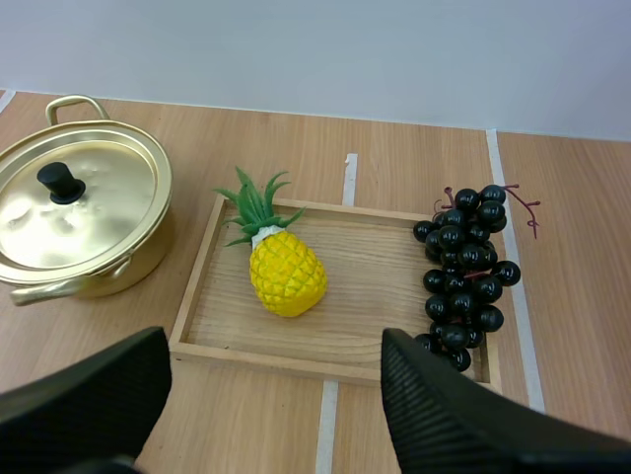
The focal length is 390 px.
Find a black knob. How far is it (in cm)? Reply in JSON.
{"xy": [55, 177], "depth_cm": 29.5}
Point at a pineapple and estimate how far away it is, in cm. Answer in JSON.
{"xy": [288, 276], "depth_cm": 29.1}
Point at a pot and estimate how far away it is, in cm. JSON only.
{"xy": [86, 224], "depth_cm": 30.4}
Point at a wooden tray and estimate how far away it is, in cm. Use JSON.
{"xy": [373, 259], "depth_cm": 36.2}
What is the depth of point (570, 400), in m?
0.306
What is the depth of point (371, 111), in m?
0.460
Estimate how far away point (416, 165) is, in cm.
43.2
